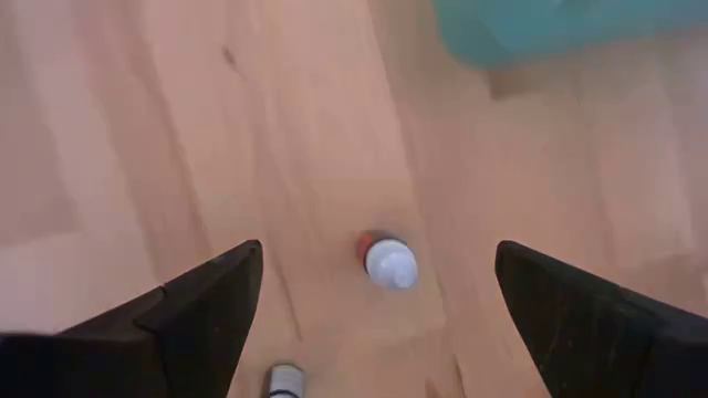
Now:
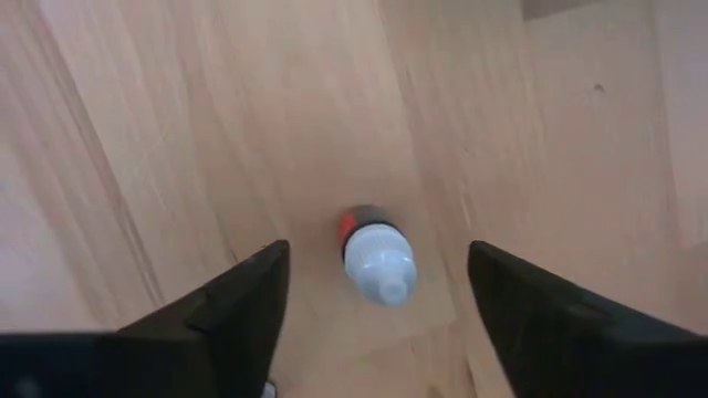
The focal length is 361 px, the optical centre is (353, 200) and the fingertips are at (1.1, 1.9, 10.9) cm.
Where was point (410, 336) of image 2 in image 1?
[411, 336]
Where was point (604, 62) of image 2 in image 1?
[548, 132]
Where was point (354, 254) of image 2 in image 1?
[374, 261]
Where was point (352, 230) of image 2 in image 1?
[370, 244]
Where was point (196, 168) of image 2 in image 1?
[256, 197]
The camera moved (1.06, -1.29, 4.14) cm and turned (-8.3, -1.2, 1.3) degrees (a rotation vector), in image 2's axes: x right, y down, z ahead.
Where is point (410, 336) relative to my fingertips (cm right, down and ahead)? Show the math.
Same point in image 1: (411, 336)
Lens distortion: small
Corrected for the turn = (411, 336) rotated by (8.3, 1.2, -1.3) degrees = (419, 278)
Shift in y = 278 - 336 = -58 px
Pixels from centre = 278 - 200 = 78 px
Depth = (focal length × move down - pixels from centre × move ahead) / shift = (361 × (-1.29) - 78 × 4.14) / (-58) = (-465.69 - 322.92) / (-58) = -788.61 / (-58) = 13.6 cm
Right of the camera = (x - centre x) × depth / focal length = (410 - 353) × 13.6 / 361 = 2.1 cm
Down from the camera = (y - centre y) × depth / focal length = (336 - 200) × 13.6 / 361 = 5.1 cm
Offset = (right, down, depth) - fingertips = (2.1, 5.1, 13.6) - (1.1, 1.9, 10.9) = (1.0, 3.2, 2.7) cm
Between the fingers? no
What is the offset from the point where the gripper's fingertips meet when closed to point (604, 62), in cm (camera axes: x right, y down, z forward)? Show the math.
Same point in image 1: (548, 132)
Lens distortion: small
Corrected for the turn = (548, 132) rotated by (8.3, 1.2, -1.3) degrees = (564, 70)
Shift in x = 564 - 604 = -40 px
Pixels from centre = 564 - 353 = 211 px
Depth = (focal length × move right - pixels from centre × move ahead) / shift = (361 × 1.06 - 211 × 4.14) / (-40) = (382.66 - 873.54) / (-40) = -490.88 / (-40) = 12.3 cm
Right of the camera ≈ 8.7 cm
Down from the camera ≈ -4.8 cm
Offset = (right, down, depth) - fingertips = (8.7, -4.8, 12.3) - (1.1, 1.9, 10.9) = (7.6, -6.7, 1.4) cm
Between the fingers? no
